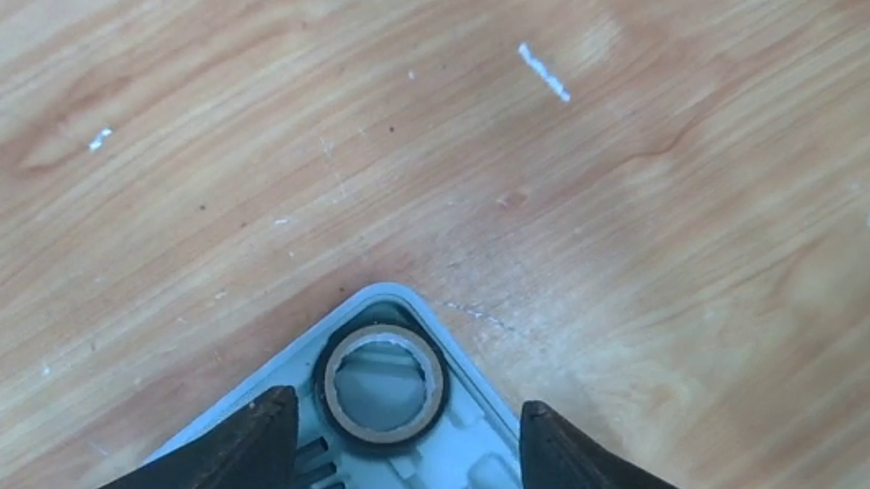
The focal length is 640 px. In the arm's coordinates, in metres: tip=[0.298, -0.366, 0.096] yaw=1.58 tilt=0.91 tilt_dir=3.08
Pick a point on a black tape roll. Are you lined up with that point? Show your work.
Black tape roll: at (383, 384)
Where the gripper would land if it went straight down: (390, 392)
Error right in the picture ≈ -0.003 m
Error up in the picture ≈ 0.002 m
Picture right, in the arm's axes = (cos(yaw), sin(yaw)) = (cos(1.58), sin(1.58)) = (-0.009, 1.000)
Picture up, in the arm's axes = (-sin(yaw), cos(yaw)) = (-1.000, -0.009)
Move = error right × picture right + error up × picture up = -0.003 × (-0.009, 1.000) + 0.002 × (-1.000, -0.009) = (-0.002, -0.003) m
Target = tip + move = (0.298, -0.366) + (-0.002, -0.003) = (0.296, -0.369) m
Length of the move = √((-0.002)² + (-0.003)²) = 0.004 m
Lined up (within 0.02 m)? 0.004 < 0.02, so yes
